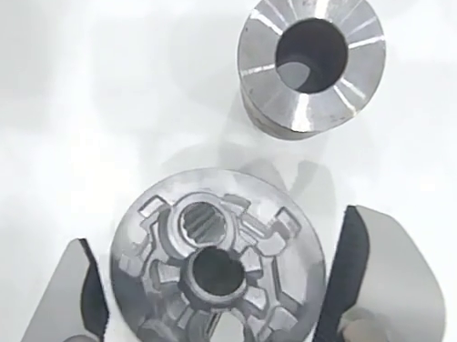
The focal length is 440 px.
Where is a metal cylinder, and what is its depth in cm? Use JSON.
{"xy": [312, 51], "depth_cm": 11.8}
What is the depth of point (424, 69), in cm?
15.2
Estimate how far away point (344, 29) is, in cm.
10.6
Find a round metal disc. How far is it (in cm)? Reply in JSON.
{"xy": [219, 268], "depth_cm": 9.9}
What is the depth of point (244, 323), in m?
0.099
